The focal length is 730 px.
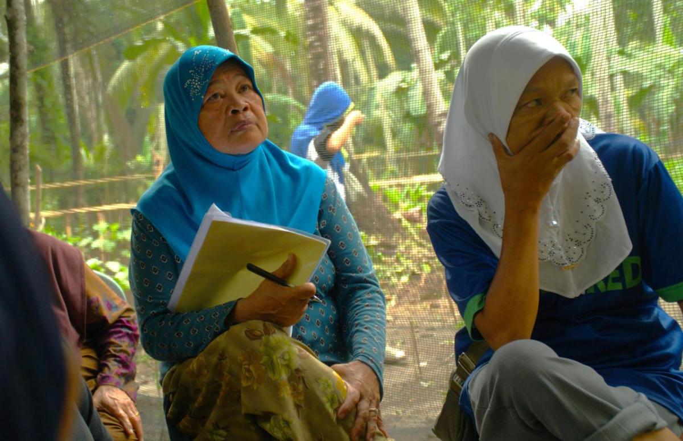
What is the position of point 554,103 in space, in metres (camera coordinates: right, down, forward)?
(0.52, -0.29, 1.79)

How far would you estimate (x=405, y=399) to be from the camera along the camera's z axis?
2992 mm

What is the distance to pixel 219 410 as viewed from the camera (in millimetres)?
1848

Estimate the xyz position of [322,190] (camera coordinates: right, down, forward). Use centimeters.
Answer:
(-6, -9, 223)

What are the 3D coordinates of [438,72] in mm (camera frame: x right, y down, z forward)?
(375, -573, 2807)

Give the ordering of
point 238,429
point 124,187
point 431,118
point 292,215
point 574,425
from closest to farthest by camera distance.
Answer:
1. point 574,425
2. point 238,429
3. point 292,215
4. point 431,118
5. point 124,187

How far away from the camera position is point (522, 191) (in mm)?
1759

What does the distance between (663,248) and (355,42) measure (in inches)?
65.7

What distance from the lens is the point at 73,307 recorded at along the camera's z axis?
240 centimetres

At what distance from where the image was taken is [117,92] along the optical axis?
12.4 feet

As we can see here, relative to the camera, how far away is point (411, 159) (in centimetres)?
292

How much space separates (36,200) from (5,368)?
3.59 metres

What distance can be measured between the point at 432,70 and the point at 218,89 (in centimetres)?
93

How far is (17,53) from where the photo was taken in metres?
3.35

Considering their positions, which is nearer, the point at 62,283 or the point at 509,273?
the point at 509,273

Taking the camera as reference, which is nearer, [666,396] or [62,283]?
[666,396]

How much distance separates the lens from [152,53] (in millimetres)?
3635

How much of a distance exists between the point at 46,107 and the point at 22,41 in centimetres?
67

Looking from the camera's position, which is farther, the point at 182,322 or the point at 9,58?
the point at 9,58

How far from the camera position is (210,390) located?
6.17 feet

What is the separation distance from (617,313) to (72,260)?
1.71m

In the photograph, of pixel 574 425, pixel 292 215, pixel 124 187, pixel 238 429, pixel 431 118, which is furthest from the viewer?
pixel 124 187

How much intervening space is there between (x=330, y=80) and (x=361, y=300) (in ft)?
4.01
